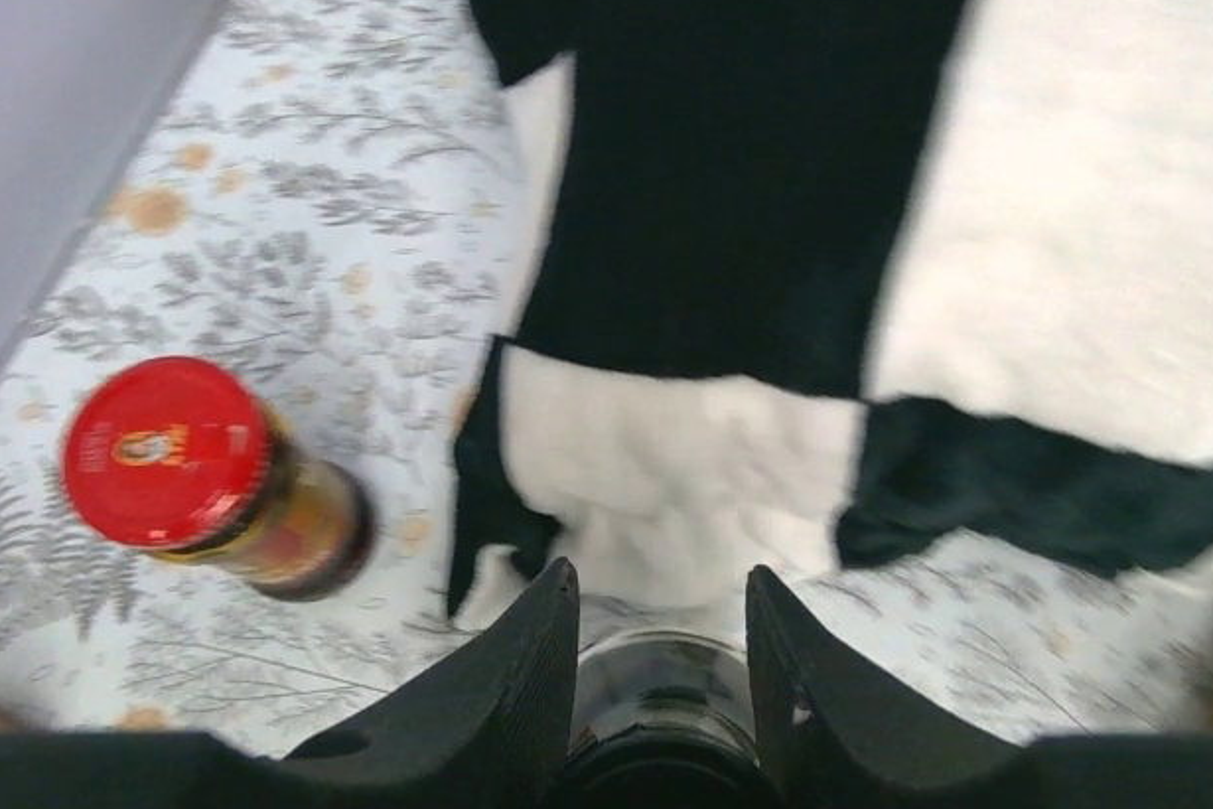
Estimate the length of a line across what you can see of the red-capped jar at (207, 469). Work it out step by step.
Real size ≈ 13.0 cm
Edges: (75, 418), (373, 534)
Size in the image = √((373 - 75)² + (534 - 418)²) = 320 px
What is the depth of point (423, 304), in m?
0.439
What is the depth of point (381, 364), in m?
0.429
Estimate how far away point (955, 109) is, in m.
0.248
